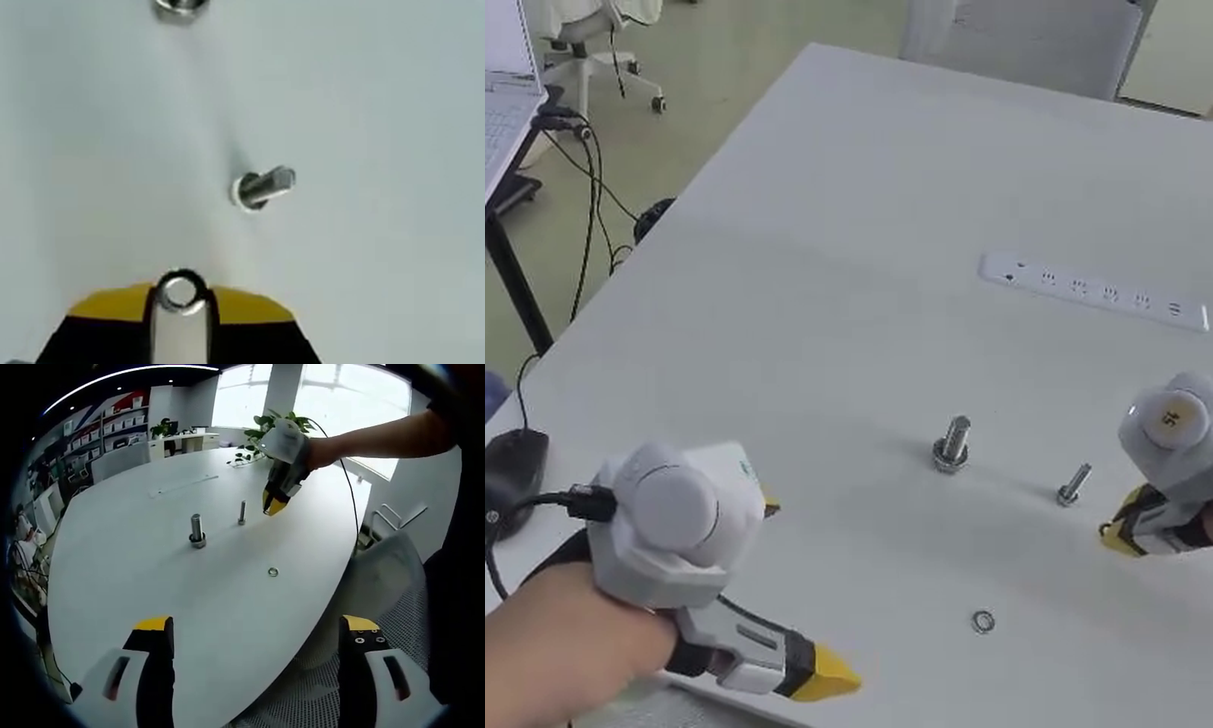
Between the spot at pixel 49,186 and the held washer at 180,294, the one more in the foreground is the held washer at 180,294.
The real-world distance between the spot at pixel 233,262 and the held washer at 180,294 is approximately 5.1 cm.
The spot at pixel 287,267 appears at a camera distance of 17.9 cm.
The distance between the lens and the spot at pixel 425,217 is 20.3 cm.
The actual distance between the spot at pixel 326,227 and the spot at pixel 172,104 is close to 10.8 cm.
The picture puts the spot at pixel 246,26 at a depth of 19.4 cm.
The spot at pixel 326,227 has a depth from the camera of 18.6 cm.
